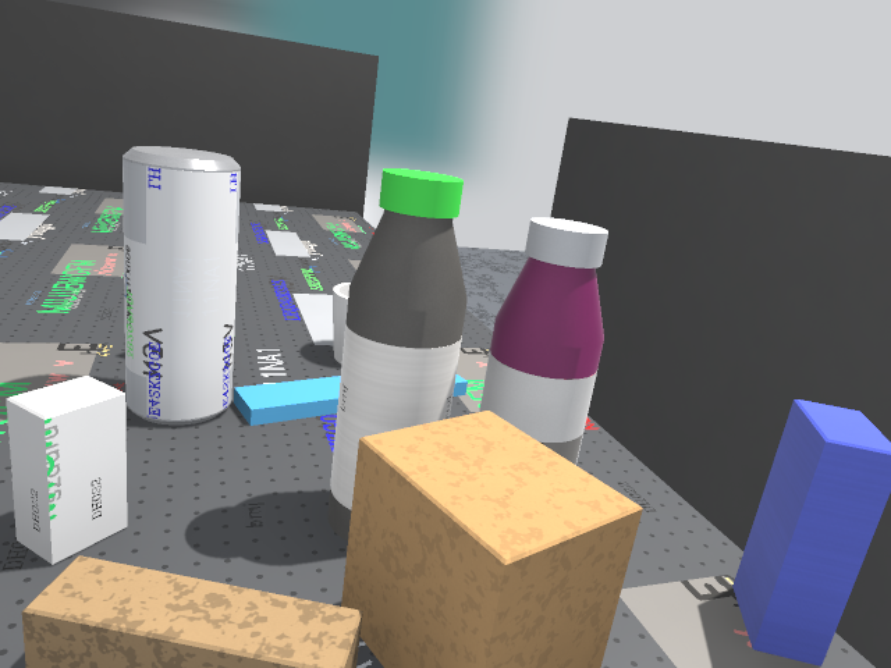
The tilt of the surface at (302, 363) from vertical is 90 degrees.
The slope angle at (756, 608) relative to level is 90 degrees.
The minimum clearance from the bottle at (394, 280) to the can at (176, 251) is 3.6 inches.
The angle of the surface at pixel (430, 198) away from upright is 0 degrees.
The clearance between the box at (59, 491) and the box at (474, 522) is 3.7 inches.
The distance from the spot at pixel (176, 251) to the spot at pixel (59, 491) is 4.8 inches.
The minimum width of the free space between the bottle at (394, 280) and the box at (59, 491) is 3.1 inches.
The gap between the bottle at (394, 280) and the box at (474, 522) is 0.8 inches.
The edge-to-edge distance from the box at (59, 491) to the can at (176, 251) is 2.8 inches.
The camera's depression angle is 18 degrees.
